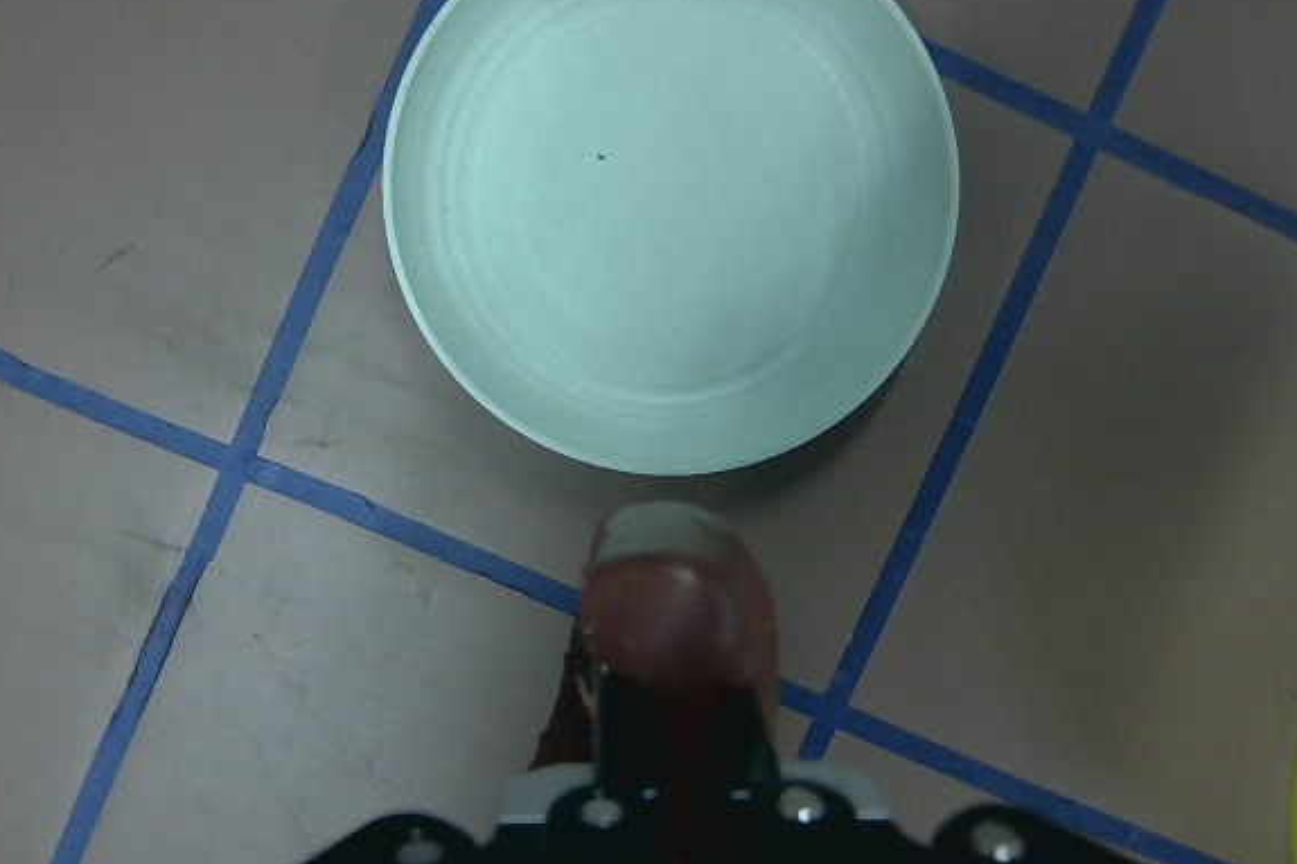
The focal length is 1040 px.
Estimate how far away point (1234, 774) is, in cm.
40.2
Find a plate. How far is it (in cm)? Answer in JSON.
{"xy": [668, 165], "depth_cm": 38.0}
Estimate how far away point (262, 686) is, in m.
0.387
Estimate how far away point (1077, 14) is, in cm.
38.5
